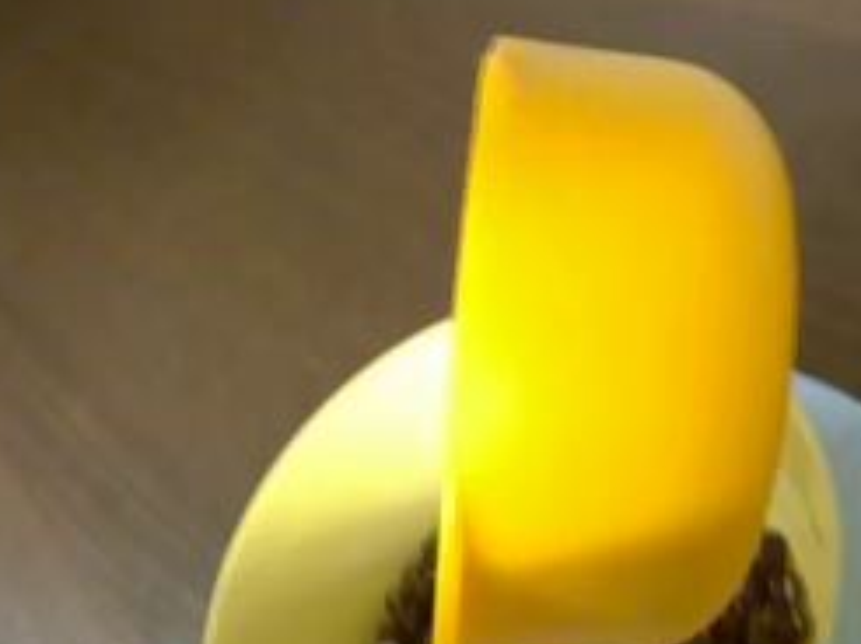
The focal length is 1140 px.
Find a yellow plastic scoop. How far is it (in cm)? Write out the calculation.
Pixel: (628, 215)
Edge pixels: (450, 426), (778, 449)
Size in the image = √((778 − 450)² + (449 − 426)²) = 329 px
Physical size ≈ 3.4 cm
Distance = focal length × physical size ÷ size in the image = 1140 × 3.4 ÷ 329 = 11.8 cm
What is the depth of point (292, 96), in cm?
46.8
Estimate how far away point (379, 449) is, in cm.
24.0
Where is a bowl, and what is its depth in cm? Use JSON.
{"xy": [341, 516], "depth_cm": 24.0}
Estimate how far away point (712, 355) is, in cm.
11.3
